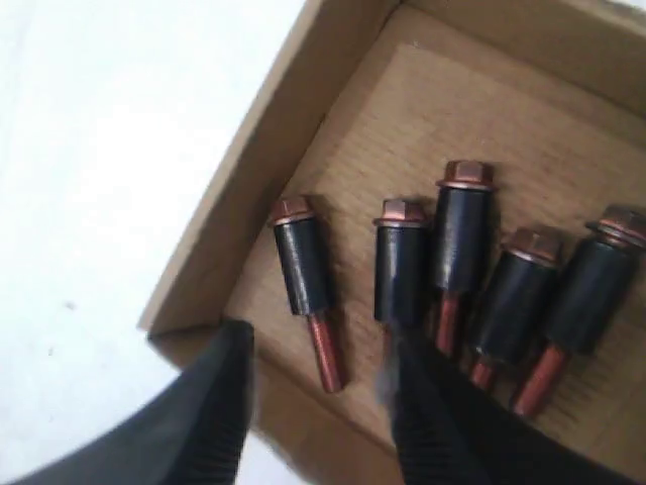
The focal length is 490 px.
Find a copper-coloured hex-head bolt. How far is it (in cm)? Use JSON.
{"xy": [462, 174], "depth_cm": 17.9}
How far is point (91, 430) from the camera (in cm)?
23.4
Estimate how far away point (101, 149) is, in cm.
23.6
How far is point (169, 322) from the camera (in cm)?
18.4
